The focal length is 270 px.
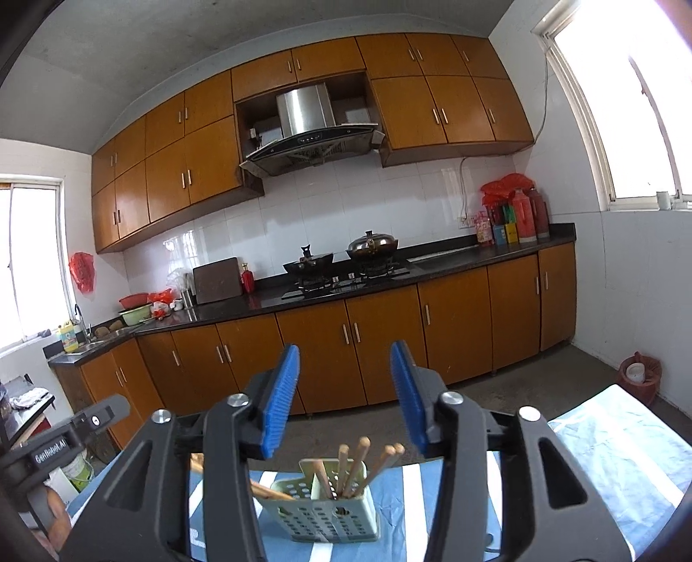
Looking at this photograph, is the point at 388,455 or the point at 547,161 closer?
the point at 388,455

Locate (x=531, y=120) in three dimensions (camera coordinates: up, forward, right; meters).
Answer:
(1.179, 1.337, 1.364)

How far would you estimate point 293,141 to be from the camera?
1384 mm

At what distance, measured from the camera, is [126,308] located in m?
1.74

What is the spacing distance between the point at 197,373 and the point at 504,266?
202.2 centimetres

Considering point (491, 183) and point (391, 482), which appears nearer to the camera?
point (391, 482)

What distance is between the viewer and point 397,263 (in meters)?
1.82

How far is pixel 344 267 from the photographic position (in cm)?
176.6

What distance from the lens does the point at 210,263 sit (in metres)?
2.00

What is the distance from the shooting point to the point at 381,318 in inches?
55.37

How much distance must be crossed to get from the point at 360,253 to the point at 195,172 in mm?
1252

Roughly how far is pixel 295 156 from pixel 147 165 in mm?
1215

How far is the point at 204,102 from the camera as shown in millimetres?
1418

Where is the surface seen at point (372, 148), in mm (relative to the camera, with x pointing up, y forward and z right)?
(947, 1737, 189)

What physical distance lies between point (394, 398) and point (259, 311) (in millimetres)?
944

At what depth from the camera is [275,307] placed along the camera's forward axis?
1414 mm

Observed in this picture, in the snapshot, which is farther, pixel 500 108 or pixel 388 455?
pixel 500 108

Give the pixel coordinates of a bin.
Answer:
[640, 376]
